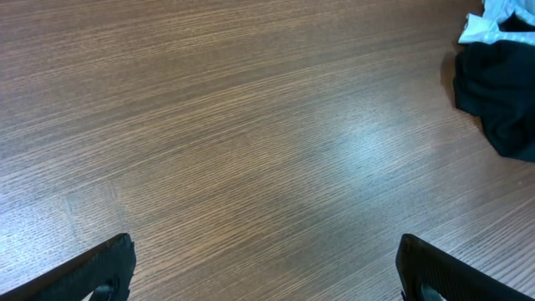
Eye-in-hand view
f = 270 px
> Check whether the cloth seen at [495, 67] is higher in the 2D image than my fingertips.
Yep
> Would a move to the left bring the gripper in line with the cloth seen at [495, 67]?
Nope
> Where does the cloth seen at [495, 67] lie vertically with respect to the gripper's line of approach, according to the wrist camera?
17 mm up
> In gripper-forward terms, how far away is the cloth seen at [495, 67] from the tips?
290 mm
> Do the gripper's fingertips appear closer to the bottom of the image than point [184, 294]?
Nope
